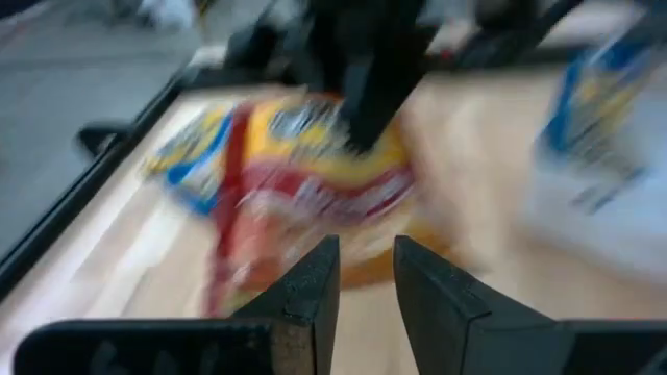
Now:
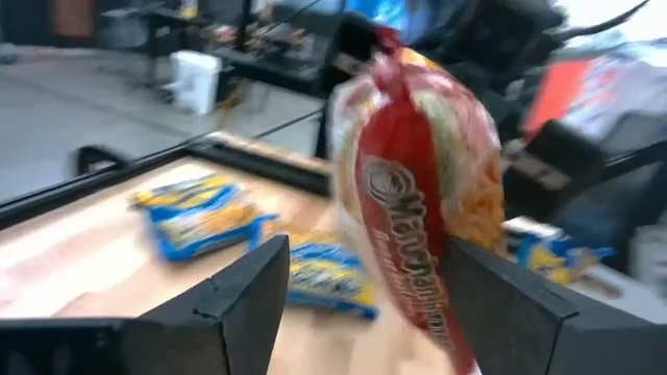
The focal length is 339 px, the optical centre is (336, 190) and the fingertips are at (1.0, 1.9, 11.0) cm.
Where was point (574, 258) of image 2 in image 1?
[640, 65]
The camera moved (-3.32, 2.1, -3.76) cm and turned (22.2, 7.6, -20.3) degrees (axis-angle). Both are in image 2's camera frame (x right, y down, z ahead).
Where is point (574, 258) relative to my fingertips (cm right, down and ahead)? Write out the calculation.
In image 1: (640, 65)
Lens distortion: small
Corrected for the turn = (640, 65) rotated by (-22.2, -7.6, 20.3) degrees = (566, 297)
Disparity in y = 297 - 258 = 39 px
Pixels from centre = 297 - 190 = 107 px
Depth = (focal length * move down - pixels from centre * move ahead) / disparity = (339 * 2.1 - 107 * (-3.76)) / 39 = (711.9 - (-402.32)) / 39 = 1114.22 / 39 = 28.6 cm
Right of the camera ~ 20.4 cm
Down from the camera ~ 5.8 cm
Offset = (right, down, depth) - fingertips = (20.4, 5.8, 28.6) - (1.0, 1.9, 11.0) = (19.4, 3.9, 17.6) cm
Between the fingers? no
